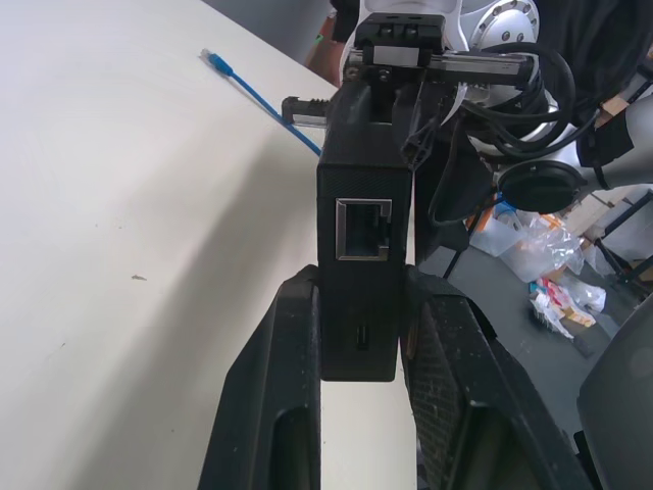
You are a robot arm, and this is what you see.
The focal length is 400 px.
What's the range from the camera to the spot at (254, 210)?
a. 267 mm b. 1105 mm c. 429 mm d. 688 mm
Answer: a
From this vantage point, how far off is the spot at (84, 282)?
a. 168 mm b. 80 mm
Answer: a
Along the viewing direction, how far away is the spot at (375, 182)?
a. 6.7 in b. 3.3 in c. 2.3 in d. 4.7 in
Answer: b
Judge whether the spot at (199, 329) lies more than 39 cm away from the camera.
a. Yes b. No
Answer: b
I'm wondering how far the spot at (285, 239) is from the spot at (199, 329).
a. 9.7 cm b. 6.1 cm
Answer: a
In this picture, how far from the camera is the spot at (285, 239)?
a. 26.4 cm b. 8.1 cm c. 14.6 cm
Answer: a
